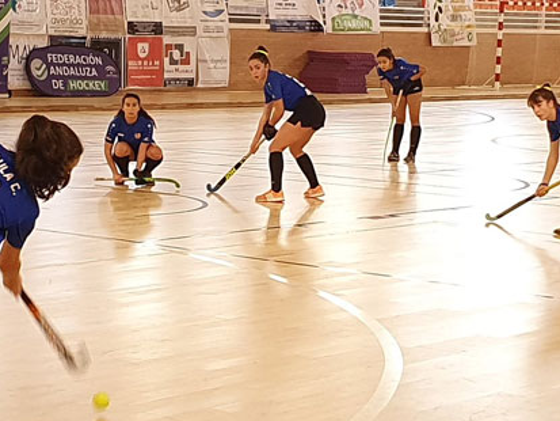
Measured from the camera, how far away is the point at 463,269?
28.2 feet

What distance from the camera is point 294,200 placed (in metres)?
11.8

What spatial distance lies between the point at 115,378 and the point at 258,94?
69.3 ft

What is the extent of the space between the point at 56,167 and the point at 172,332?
2.61 meters

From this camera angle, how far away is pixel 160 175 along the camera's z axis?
13.5 meters

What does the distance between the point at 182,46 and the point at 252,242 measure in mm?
16560

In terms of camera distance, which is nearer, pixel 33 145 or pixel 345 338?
pixel 33 145

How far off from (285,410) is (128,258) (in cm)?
355

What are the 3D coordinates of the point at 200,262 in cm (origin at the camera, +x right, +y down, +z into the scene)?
(-50, 32, 859)

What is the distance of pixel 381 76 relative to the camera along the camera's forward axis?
15.6 metres

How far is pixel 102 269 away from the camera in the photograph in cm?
825

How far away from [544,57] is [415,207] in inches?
938

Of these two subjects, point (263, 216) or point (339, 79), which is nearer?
point (263, 216)

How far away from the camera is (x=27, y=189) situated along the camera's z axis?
4.23m

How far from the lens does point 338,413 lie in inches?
208

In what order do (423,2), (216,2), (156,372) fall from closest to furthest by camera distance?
(156,372) < (216,2) < (423,2)

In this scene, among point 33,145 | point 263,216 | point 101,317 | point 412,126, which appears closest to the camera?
point 33,145

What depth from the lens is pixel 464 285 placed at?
8.02m

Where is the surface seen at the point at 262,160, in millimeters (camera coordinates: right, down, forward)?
(-196, -549, 15408)

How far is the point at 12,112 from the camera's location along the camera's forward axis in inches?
819

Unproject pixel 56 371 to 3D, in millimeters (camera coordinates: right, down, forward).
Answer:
(-946, 679, 5819)

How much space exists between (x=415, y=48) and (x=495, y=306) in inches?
946

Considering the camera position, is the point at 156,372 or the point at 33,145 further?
the point at 156,372
